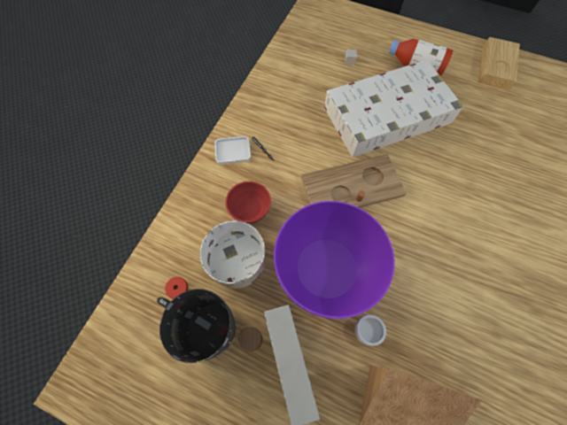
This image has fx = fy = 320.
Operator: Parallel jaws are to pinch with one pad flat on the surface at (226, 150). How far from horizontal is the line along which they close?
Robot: 90 deg
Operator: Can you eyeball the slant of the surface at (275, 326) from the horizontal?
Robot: 0 deg
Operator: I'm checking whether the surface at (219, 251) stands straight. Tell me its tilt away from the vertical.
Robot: 90 deg
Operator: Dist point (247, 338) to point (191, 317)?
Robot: 11 centimetres
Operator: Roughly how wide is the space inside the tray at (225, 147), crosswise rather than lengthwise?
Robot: 5 centimetres
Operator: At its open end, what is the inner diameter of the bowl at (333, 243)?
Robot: 18 centimetres
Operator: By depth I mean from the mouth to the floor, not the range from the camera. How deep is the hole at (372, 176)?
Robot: 1 centimetre
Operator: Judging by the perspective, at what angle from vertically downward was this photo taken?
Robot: 23 deg
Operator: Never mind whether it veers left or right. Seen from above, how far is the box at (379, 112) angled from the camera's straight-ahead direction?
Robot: 68 deg
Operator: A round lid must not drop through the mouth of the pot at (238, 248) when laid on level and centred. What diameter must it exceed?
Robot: 10 centimetres
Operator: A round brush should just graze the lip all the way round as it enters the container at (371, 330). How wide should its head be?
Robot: 4 centimetres
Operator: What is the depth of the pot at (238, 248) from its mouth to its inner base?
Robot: 6 centimetres
